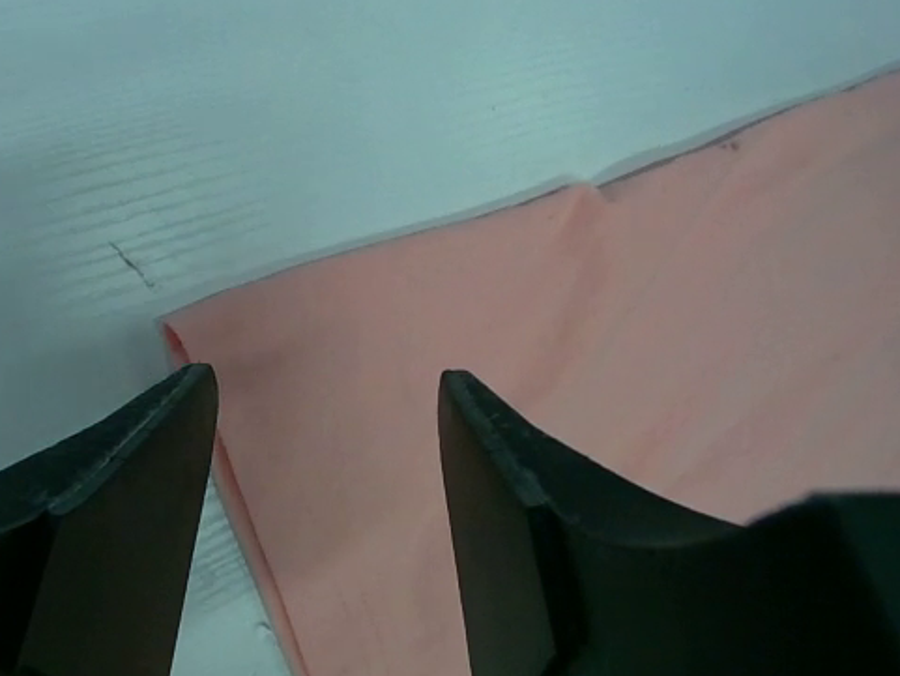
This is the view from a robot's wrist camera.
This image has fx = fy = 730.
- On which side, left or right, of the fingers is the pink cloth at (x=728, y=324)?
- right
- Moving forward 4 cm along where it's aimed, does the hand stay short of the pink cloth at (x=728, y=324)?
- yep
